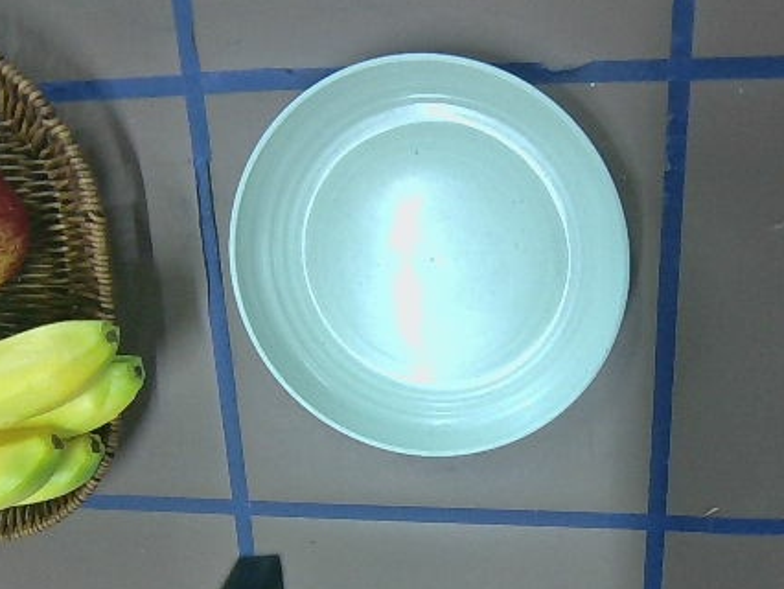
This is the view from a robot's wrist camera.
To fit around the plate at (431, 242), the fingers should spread 19.6 cm.
